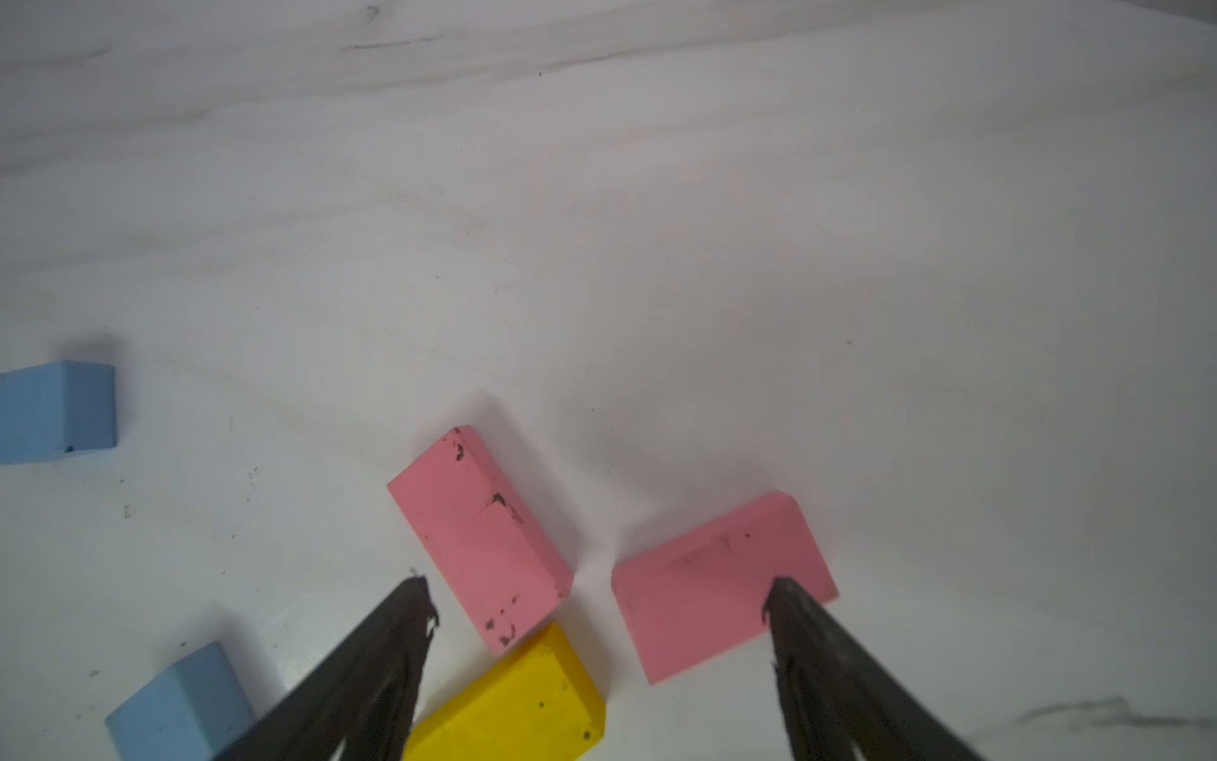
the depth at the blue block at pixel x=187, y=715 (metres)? About 0.133 m from the camera.
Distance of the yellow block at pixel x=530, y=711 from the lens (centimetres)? The depth is 12.6 cm.
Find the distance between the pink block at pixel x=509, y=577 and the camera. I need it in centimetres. It's 13.2 cm away.
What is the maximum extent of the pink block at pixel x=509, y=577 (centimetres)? About 6.1 cm.
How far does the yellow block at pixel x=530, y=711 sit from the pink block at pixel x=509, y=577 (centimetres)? The distance is about 3.6 cm.
